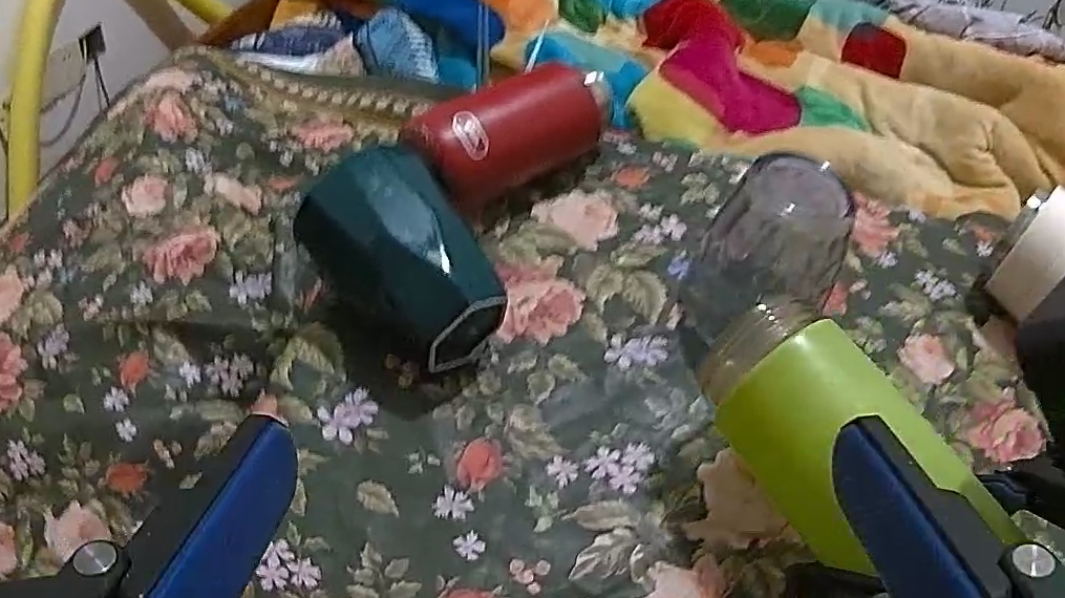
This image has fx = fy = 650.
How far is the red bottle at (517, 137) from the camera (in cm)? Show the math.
True span ≈ 5.6 cm
Edge pixels: (491, 85), (537, 177)
Span in the image = √((537 - 491)² + (177 - 85)²) = 103 px
Distance from the camera = focal length × true span / span in the image = 650 × 5.6 / 103 = 35.3 cm
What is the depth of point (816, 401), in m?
0.195
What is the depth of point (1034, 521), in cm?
22.6
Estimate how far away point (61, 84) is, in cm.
96.4
